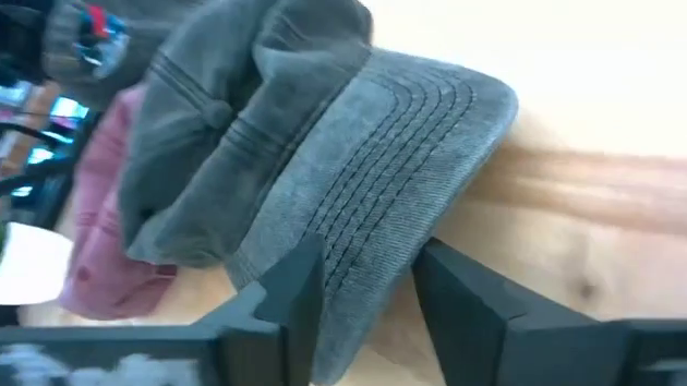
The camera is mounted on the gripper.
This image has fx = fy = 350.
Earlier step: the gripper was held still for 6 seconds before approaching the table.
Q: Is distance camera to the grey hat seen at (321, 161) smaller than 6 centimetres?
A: No.
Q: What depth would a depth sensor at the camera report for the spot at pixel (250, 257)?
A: The depth is 13.7 centimetres.
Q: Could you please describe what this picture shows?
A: A gripper's dark jaws are positioned around the brim of a grey cap on a light wooden surface, with a pinkish-red fabric item and other blurry objects behind it.
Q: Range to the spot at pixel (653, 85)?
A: 12.4 centimetres from the camera.
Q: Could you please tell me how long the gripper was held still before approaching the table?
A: It was held still for 6 seconds.
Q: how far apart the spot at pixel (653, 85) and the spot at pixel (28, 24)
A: Roughly 64.2 centimetres in a straight line.
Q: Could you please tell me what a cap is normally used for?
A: A cap is normally worn on the head, often to shade the eyes from the sun.
